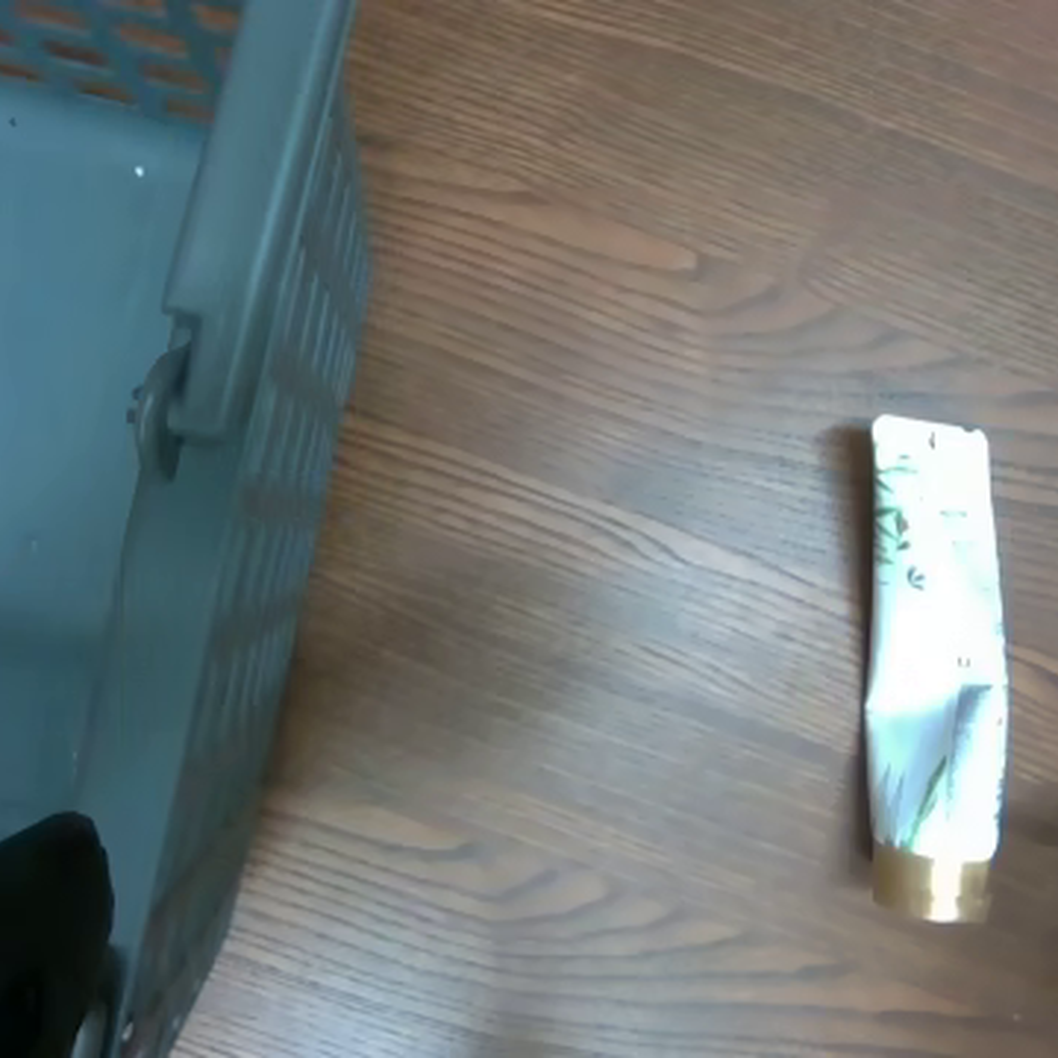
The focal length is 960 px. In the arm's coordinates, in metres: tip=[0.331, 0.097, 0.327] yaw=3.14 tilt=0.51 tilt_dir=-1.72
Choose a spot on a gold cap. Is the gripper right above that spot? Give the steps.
Gold cap: at (933, 886)
Spot straight below the gripper: (529, 639)
Offset right in the picture ≈ 0.166 m
Offset up in the picture ≈ -0.097 m
Picture right, in the arm's axes = (cos(yaw), sin(yaw)) = (cos(3.14), sin(3.14)) = (-1.000, 0.002)
Picture up, in the arm's axes = (-sin(yaw), cos(yaw)) = (-0.002, -1.000)
Move = offset right · picture right + offset up · picture up = 0.166 · (-1.000, 0.002) + (-0.097) · (-0.002, -1.000) = (-0.166, 0.097) m
Target = tip + move = (0.331, 0.097) + (-0.166, 0.097) = (0.165, 0.194) m
Length of the move = √((-0.166)² + 0.097²) = 0.192 m
Lined up (within 0.02 m)? 0.192 ≥ 0.02, so no
